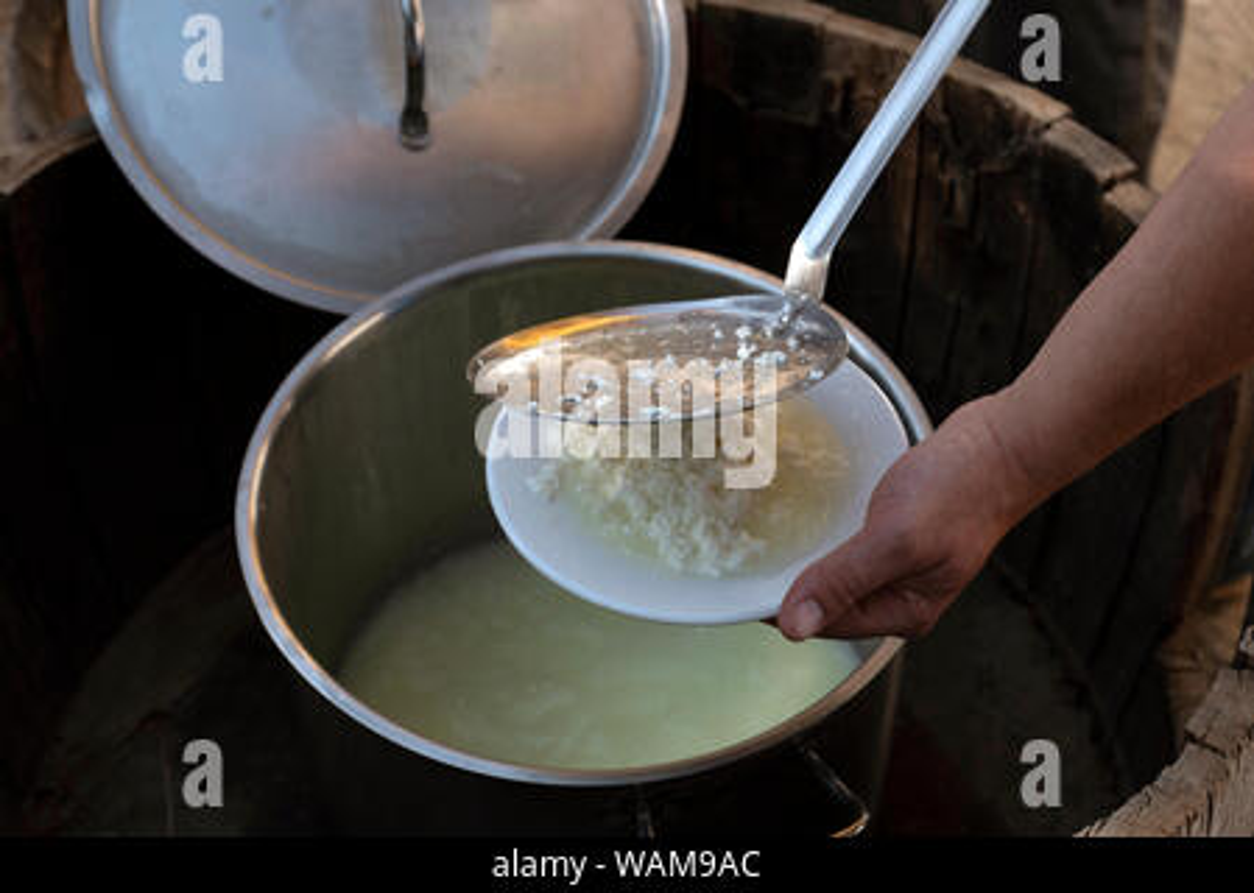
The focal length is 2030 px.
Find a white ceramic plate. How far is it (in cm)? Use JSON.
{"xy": [660, 581], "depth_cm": 90.4}
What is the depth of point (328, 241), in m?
1.146
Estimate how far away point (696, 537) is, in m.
0.913
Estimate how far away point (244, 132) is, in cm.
111.8
